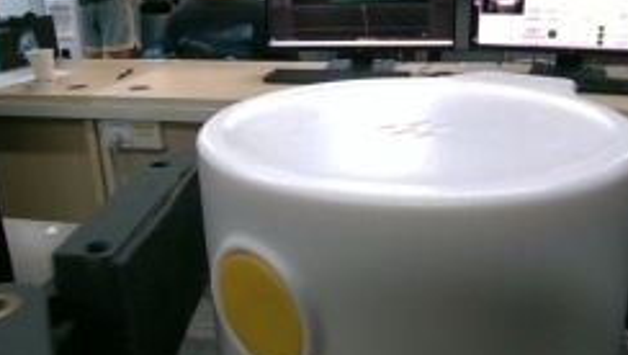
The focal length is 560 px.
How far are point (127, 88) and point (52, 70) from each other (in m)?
0.322

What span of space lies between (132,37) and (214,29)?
1.738m

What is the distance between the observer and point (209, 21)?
6.476 ft

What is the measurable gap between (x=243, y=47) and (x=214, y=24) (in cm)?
12.7

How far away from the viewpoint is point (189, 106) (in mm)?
1469

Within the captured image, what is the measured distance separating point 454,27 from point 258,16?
0.689 metres

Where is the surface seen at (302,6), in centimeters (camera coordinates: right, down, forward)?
(-3.5, -54.1, 174.6)

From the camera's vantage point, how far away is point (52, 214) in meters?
1.697

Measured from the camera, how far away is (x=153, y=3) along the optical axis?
14.858 ft

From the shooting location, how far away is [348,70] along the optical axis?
1.705 meters

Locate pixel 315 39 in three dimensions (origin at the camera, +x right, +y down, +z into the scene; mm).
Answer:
(6, -441, 1772)

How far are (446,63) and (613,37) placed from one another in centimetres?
48.2

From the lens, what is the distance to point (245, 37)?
6.481ft

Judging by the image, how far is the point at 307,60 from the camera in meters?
1.889

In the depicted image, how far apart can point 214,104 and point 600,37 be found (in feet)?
3.599

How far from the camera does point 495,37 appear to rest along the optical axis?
165.8 cm

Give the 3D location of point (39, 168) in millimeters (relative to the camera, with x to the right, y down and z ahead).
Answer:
(-776, -28, 1643)

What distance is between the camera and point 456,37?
1.728 m
